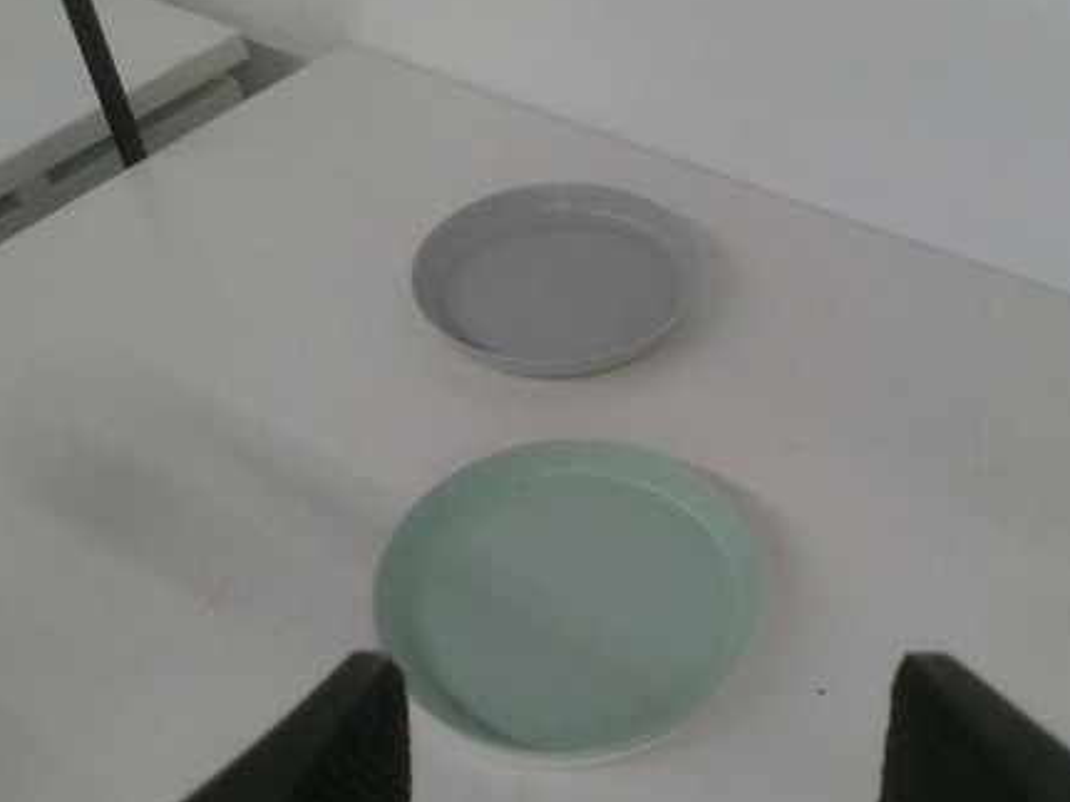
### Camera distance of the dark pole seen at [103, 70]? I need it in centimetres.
83.7cm from the camera.

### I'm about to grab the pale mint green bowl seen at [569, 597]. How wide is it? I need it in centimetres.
Around 18.3cm across.

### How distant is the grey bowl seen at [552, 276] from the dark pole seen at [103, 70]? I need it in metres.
Around 0.392m.

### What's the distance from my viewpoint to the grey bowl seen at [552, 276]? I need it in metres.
That's 0.722m.

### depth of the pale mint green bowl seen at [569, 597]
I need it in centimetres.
Roughly 54.2cm.

